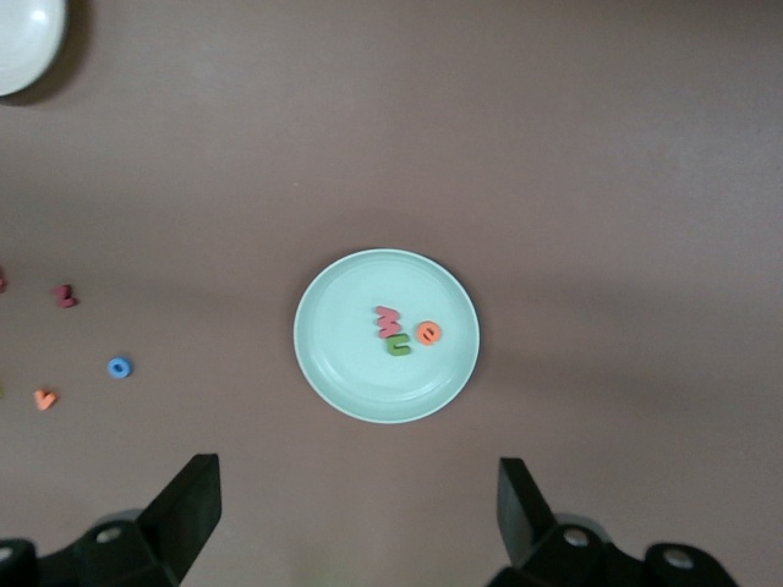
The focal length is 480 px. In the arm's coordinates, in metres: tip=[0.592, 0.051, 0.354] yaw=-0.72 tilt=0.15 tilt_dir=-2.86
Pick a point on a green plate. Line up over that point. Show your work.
Green plate: at (337, 368)
Where the gripper would land: (407, 272)
Error right in the picture ≈ -0.081 m
Error up in the picture ≈ -0.111 m
Picture right, in the arm's axes = (cos(yaw), sin(yaw)) = (cos(-0.72), sin(-0.72)) = (0.752, -0.659)
Picture up, in the arm's axes = (-sin(yaw), cos(yaw)) = (0.659, 0.752)
Move = error right · picture right + error up · picture up = -0.081 · (0.752, -0.659) + (-0.111) · (0.659, 0.752) = (-0.134, -0.030) m
Target = tip + move = (0.592, 0.051) + (-0.134, -0.030) = (0.458, 0.021) m
Length of the move = √((-0.134)² + (-0.030)²) = 0.137 m
Lined up already (within 0.02 m)? 0.137 ≥ 0.02, so no
